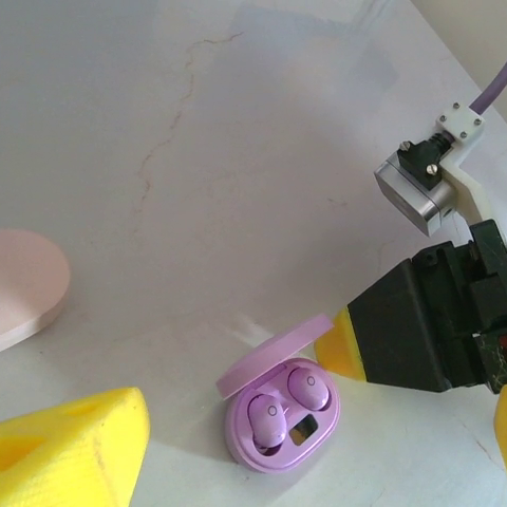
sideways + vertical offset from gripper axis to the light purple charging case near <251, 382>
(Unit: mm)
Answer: To center the light purple charging case near <251, 382> on the tool axis, the gripper moves 30 millimeters left and 62 millimeters down.
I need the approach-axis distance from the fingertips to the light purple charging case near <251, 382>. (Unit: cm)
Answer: The light purple charging case near <251, 382> is 7.3 centimeters ahead.
